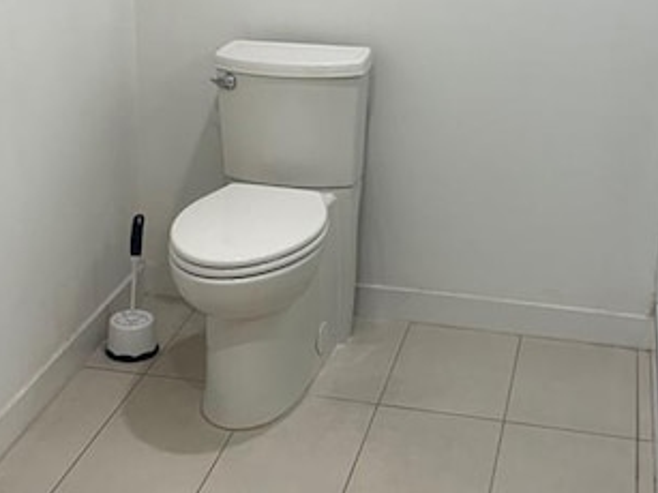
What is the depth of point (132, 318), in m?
3.16
